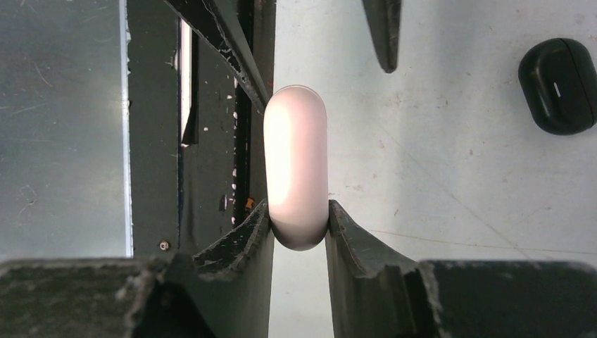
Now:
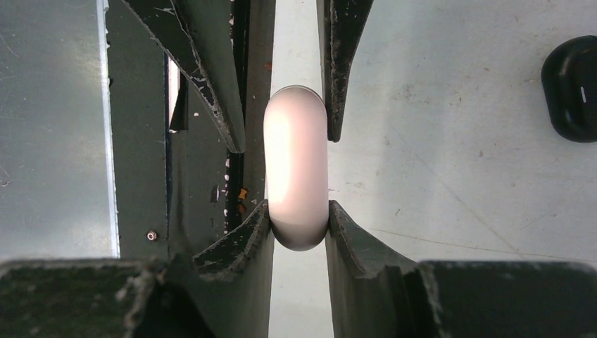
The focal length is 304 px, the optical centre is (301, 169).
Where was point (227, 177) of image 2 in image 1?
[234, 186]
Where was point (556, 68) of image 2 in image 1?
[530, 68]
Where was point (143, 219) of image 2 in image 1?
[156, 230]
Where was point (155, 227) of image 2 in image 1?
[167, 237]
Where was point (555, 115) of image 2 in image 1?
[535, 111]
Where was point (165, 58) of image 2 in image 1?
[178, 80]
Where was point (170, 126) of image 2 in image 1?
[182, 141]
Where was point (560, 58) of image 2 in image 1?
[532, 59]
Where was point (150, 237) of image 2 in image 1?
[162, 247]
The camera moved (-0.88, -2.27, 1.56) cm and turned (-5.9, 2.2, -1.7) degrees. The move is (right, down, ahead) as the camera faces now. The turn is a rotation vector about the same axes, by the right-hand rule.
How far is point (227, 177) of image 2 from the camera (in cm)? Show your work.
Same point in image 1: (234, 186)
Lens distortion: small
Without the rotation = (234, 186) rotated by (5.9, -2.2, 1.7) degrees = (222, 152)
Shift in y = 152 - 177 = -25 px
Pixels from centre = 152 - 169 = -17 px
Depth = (focal length · move down - pixels from centre · move ahead) / shift = (304 · (-2.27) - (-17) · 1.56) / (-25) = (-690.08 - (-26.52)) / (-25) = -663.56 / (-25) = 26.5 cm
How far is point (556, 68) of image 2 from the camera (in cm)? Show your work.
Same point in image 1: (530, 68)
Lens distortion: small
Without the rotation = (530, 68) rotated by (5.9, -2.2, 1.7) degrees = (524, 42)
Shift in x = 524 - 556 = -32 px
Pixels from centre = 524 - 301 = 223 px
Depth = (focal length · move right - pixels from centre · move ahead) / shift = (304 · (-0.88) - 223 · 1.56) / (-32) = (-267.52 - 347.88) / (-32) = -615.4 / (-32) = 19.2 cm
